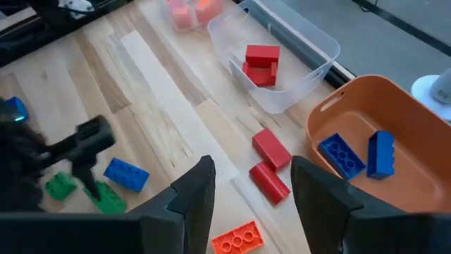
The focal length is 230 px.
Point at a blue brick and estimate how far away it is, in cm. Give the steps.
Location: (381, 149)
Edge pixels: (380, 130), (380, 179)
Size in the image = 179 - 130 = 49 px
Actual size ≈ 6.9 cm
Distance = focal length × actual size / size in the image = 230 × 6.9 / 49 = 32.4 cm
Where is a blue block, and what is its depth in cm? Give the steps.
Location: (340, 156)
Edge pixels: (325, 139), (356, 174)
Size in the image = √((356 - 325)² + (174 - 139)²) = 47 px
Actual size ≈ 6.3 cm
Distance = focal length × actual size / size in the image = 230 × 6.3 / 47 = 30.8 cm
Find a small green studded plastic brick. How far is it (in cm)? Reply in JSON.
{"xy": [111, 204], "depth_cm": 32.9}
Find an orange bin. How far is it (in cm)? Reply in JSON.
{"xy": [370, 106], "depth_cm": 35.5}
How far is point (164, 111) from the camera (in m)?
0.424
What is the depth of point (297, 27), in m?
0.410
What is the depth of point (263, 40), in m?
0.472
